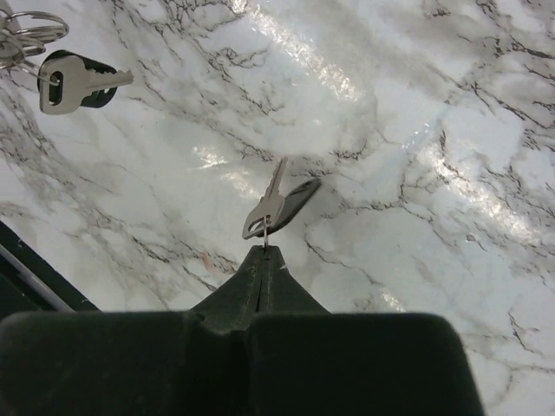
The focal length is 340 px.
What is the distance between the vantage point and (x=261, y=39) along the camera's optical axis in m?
0.191

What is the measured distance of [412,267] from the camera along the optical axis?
0.660 ft

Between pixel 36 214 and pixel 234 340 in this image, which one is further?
pixel 36 214

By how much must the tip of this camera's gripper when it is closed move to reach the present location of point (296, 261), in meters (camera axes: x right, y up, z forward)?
(0.016, -0.013, 0.065)

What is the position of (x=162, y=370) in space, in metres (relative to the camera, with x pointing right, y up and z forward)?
(-0.011, -0.015, 0.032)

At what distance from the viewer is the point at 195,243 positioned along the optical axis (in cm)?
22.6

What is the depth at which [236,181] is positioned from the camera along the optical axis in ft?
0.693

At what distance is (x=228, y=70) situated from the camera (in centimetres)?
19.8

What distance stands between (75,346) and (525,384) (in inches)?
10.06

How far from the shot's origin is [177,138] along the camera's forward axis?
213 millimetres

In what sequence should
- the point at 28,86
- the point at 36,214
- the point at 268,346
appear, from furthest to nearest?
the point at 36,214 > the point at 28,86 > the point at 268,346

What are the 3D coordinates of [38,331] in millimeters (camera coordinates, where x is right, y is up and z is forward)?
(-24, -12, 34)

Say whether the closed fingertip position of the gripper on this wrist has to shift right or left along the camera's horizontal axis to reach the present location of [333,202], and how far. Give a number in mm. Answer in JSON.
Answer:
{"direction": "right", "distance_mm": 38}

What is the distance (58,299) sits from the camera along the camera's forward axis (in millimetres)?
263

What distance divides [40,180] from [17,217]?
3.7 centimetres

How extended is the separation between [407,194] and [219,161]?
11.3cm

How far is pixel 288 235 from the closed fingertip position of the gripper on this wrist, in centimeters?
6.4

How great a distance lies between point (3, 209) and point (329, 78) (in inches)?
9.96

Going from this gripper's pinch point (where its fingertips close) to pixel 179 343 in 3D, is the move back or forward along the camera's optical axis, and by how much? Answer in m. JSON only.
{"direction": "back", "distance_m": 0.115}

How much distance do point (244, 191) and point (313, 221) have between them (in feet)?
0.152

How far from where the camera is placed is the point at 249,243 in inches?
8.59

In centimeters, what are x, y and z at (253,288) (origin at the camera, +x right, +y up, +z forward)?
(-0.7, -2.2, 9.7)

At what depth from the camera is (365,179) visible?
19.6 cm

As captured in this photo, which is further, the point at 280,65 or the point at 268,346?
the point at 280,65

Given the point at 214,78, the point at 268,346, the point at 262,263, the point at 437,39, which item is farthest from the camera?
the point at 214,78

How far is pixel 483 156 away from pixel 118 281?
248 millimetres

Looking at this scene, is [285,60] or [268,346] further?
[285,60]
